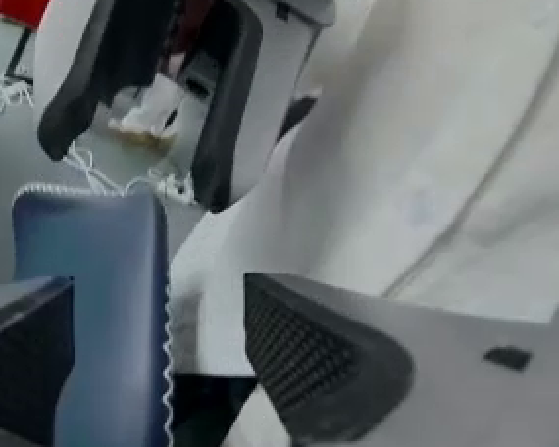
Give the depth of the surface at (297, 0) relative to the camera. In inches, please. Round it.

5 inches

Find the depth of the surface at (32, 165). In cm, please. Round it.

99 centimetres

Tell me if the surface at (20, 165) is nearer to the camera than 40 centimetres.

no

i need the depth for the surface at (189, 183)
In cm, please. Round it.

169 centimetres

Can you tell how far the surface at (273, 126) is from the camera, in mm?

100 millimetres

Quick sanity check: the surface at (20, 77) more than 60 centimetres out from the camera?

yes

